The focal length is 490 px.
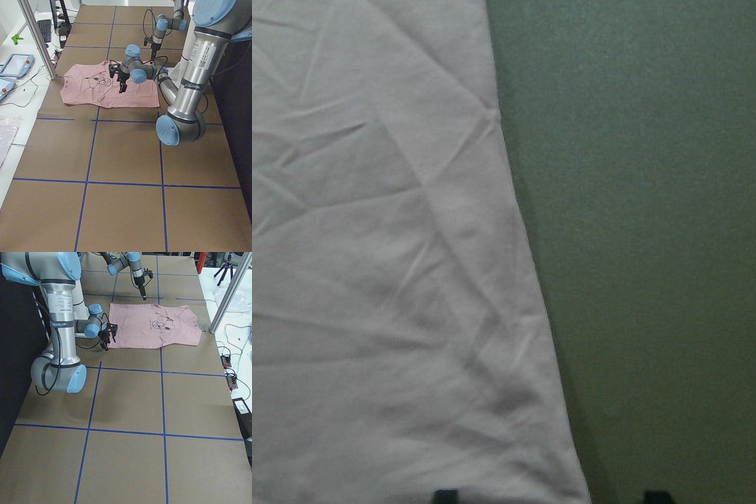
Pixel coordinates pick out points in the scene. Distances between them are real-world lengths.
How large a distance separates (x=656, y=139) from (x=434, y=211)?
0.262 feet

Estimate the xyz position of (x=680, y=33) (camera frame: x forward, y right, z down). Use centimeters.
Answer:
(17.1, 6.3, -7.8)

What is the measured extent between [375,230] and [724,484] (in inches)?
5.44

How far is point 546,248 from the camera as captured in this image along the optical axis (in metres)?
0.16

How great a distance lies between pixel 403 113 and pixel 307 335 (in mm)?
84

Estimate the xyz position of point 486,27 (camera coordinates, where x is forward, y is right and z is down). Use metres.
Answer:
(0.176, -0.006, -0.081)

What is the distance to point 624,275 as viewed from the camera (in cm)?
16.0

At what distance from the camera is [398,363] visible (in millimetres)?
160

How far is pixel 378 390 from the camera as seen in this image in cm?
16.0

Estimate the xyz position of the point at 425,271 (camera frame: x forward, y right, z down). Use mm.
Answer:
(163, -26, 7)

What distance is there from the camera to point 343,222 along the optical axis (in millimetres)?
169

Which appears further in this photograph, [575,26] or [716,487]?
[575,26]

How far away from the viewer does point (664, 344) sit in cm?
15.6

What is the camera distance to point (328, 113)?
0.17 m

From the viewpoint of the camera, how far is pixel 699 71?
169 mm

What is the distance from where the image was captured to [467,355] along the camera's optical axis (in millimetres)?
159

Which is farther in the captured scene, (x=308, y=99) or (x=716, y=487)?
(x=308, y=99)

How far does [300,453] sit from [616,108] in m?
0.16

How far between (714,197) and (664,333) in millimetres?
49

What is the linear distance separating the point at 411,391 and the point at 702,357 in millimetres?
94

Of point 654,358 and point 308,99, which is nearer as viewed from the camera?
point 654,358
